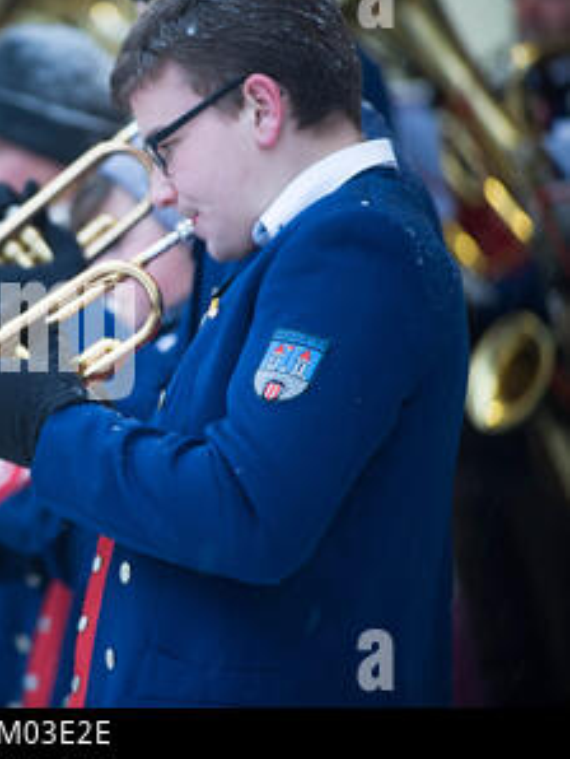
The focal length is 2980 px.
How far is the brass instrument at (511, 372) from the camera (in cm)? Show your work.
Endpoints: (510, 313), (510, 429)
Real size ≈ 34.0 cm
Apparent size = 429 - 313 = 116 px
Depth = focal length × real size / apparent size = 2980 × 34.0 / 116 = 873.4 cm
